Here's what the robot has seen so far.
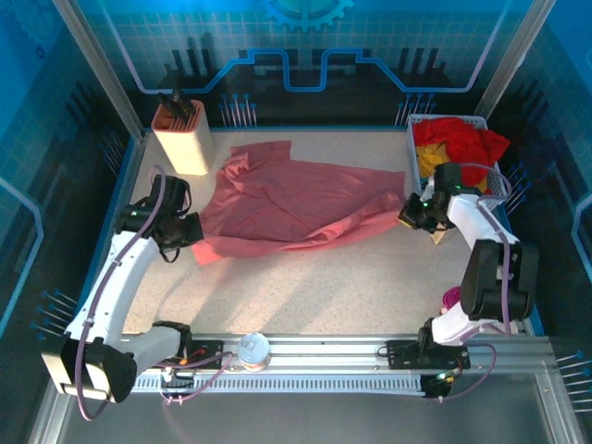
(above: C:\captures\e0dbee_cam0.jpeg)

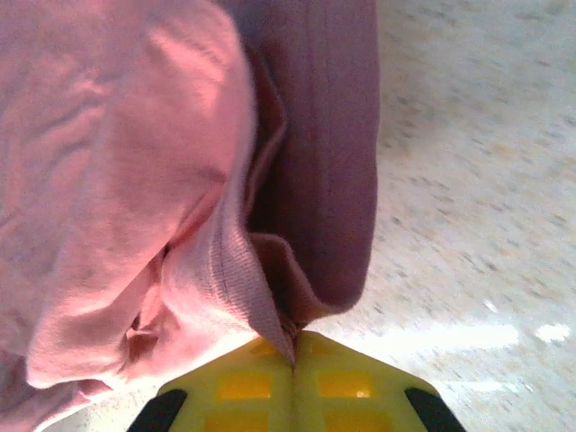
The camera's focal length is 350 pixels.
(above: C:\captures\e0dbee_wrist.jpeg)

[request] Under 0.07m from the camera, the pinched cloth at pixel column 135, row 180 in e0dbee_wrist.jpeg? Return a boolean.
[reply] False
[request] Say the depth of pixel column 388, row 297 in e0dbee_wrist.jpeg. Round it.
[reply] 0.16m.
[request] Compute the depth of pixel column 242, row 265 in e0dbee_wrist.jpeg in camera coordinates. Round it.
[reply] 0.10m.
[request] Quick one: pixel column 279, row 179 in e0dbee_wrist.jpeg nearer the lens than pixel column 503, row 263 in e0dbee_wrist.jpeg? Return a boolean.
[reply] False
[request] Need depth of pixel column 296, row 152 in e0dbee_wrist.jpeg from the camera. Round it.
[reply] 0.16m.
